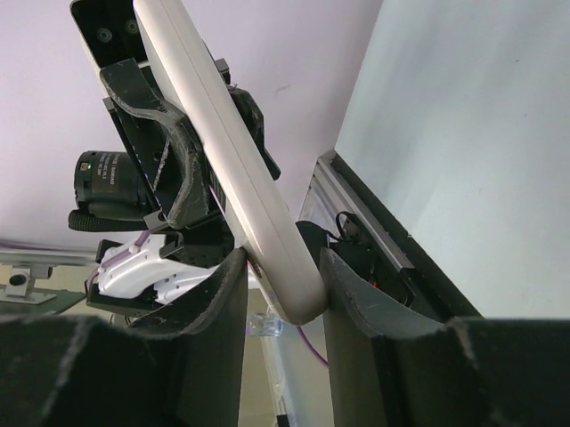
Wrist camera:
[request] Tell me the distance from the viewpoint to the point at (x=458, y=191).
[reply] Approx. 37.3 centimetres
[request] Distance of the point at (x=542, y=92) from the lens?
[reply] Approx. 29.4 centimetres
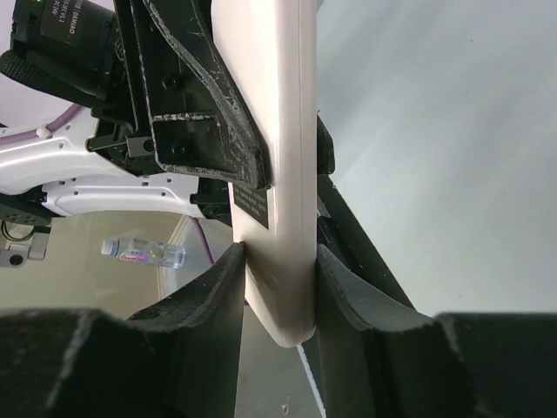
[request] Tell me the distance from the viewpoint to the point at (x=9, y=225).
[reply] Approx. 71.6 centimetres
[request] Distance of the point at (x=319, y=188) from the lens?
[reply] Approx. 48.6 centimetres
